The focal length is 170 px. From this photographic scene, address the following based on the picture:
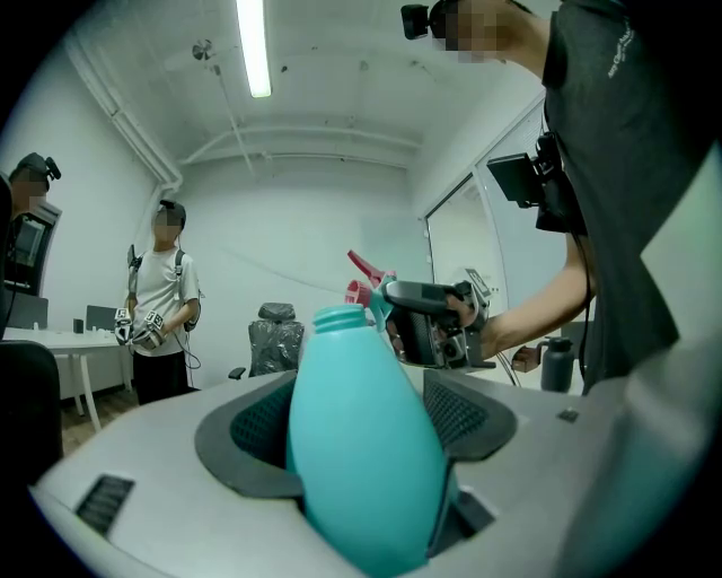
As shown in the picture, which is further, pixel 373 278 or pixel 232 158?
pixel 232 158

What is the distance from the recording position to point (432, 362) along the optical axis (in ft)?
0.679

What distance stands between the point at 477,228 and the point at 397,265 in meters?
1.039

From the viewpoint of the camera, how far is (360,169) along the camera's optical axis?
8.403ft

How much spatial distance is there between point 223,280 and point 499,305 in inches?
116.67

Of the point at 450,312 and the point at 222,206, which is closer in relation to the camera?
the point at 450,312

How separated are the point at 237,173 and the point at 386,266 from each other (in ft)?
9.388

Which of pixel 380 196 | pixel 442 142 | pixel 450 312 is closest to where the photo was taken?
pixel 450 312

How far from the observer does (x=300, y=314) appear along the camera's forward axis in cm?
192.5

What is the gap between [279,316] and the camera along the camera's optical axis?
1.582 m

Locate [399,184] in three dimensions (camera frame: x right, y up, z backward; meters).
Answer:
(0.677, 1.818, -2.645)

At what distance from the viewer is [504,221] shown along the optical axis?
1041mm

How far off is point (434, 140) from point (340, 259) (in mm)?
2214

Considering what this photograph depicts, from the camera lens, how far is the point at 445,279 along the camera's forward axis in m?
1.830

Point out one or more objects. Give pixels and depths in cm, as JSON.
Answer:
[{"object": "bottle", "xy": [362, 439], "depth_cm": 4.5}]

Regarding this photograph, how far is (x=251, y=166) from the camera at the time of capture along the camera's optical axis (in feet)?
6.476

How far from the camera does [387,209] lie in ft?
8.023

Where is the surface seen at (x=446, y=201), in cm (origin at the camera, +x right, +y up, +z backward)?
(105.2, 108.5, -184.0)
